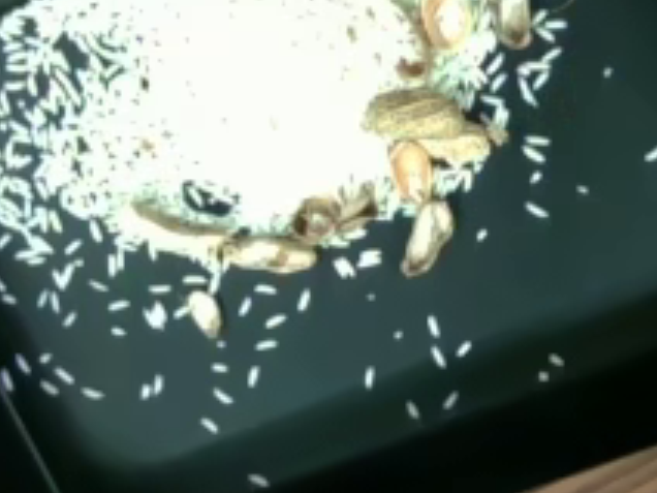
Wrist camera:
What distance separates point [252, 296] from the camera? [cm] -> 30.6 cm
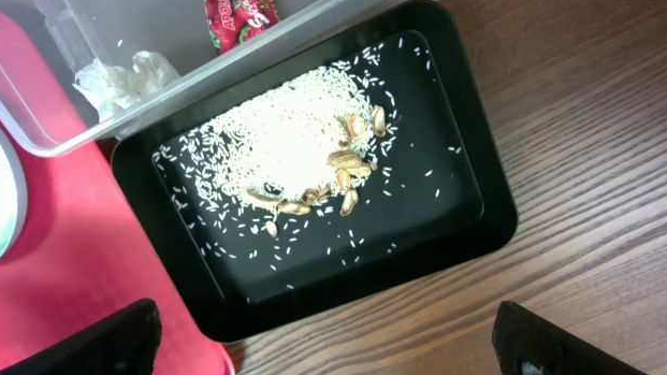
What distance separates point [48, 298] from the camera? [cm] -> 33.4 cm
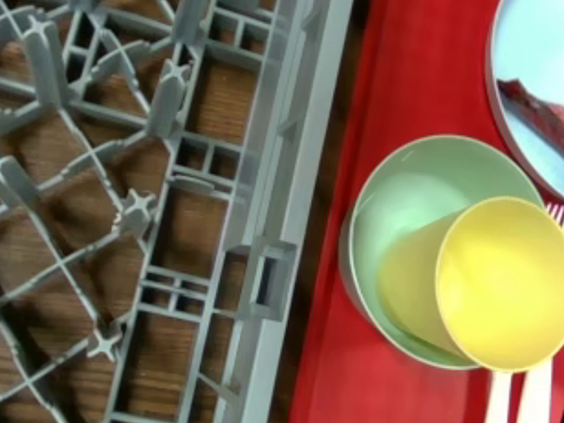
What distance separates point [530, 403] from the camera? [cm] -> 34.9 cm
